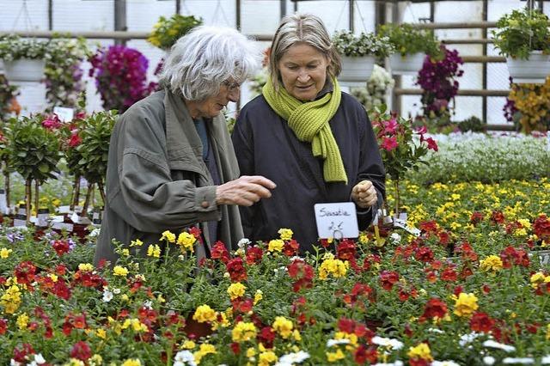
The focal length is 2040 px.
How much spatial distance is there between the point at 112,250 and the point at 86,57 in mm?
15407

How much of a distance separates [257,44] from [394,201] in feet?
13.7

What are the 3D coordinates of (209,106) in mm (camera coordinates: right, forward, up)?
(-193, 6002, 223)

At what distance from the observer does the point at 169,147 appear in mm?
5909

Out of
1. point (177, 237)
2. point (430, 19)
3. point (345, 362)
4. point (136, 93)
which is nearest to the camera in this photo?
point (345, 362)

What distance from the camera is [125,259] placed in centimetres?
557

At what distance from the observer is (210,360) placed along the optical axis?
447 centimetres

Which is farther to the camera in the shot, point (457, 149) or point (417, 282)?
point (457, 149)

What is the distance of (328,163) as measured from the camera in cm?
658

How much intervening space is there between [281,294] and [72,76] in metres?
15.6

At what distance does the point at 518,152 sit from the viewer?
1511 centimetres

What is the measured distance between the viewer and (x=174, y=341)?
452 centimetres

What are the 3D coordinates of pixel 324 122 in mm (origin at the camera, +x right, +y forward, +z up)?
(160, 6605, 196)

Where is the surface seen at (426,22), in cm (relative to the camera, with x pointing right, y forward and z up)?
(184, 2485, 195)

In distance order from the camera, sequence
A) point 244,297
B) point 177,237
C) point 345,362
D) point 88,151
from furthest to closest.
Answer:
1. point 88,151
2. point 177,237
3. point 244,297
4. point 345,362

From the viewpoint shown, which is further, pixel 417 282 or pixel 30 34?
pixel 30 34

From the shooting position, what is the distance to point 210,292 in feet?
17.3

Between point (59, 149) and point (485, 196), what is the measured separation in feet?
9.17

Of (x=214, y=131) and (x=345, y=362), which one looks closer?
(x=345, y=362)

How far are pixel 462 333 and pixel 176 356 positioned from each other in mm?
695

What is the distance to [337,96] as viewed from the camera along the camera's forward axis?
22.1 ft

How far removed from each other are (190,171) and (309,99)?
0.83m

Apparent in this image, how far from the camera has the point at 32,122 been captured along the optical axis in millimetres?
9326
